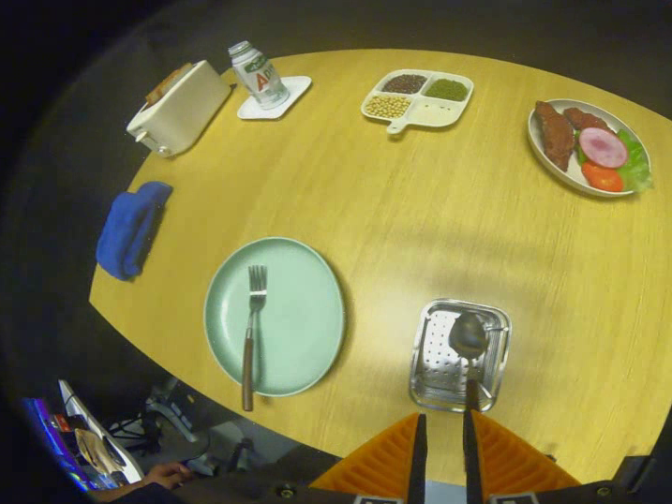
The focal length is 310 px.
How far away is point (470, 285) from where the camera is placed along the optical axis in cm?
31.7

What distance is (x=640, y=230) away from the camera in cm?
26.4

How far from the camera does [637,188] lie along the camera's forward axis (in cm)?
25.4

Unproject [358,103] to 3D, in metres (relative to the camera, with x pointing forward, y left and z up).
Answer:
(0.479, -0.014, 0.296)

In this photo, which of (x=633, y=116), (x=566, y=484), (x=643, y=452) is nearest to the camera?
(x=566, y=484)

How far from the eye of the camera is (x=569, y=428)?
21.2cm

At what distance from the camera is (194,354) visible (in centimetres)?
40.7

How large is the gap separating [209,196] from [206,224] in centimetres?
6.4

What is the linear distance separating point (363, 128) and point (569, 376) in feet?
1.60

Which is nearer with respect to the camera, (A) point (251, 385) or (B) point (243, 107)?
(A) point (251, 385)

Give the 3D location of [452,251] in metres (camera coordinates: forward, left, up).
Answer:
(0.339, -0.134, 0.002)

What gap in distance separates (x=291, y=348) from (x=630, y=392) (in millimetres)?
426

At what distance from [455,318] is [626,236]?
0.28 m

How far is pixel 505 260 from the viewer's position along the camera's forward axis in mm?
314

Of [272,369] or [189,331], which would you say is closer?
[272,369]

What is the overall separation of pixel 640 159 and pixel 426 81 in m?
0.37

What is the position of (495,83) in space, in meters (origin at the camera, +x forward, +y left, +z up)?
(0.420, -0.240, 0.363)

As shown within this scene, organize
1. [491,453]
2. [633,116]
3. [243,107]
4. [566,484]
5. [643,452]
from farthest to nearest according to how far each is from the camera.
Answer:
1. [243,107]
2. [633,116]
3. [643,452]
4. [491,453]
5. [566,484]

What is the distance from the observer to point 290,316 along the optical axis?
1.210 ft

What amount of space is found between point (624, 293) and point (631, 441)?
0.760 ft

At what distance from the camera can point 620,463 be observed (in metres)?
0.16

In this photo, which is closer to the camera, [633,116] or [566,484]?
[566,484]

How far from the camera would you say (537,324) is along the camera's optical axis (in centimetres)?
27.5
